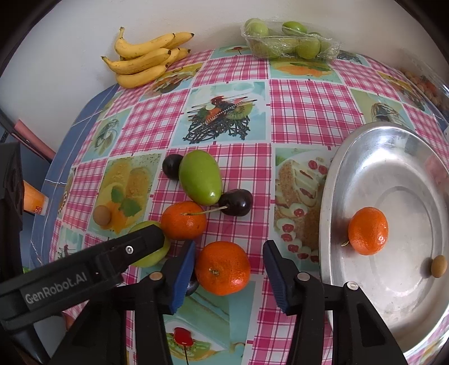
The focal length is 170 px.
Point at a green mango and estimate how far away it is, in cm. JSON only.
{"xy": [200, 178], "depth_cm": 13.2}
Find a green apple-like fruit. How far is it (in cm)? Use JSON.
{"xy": [150, 260], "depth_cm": 12.7}
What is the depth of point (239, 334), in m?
0.11
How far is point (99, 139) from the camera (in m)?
0.27
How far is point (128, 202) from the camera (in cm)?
18.4
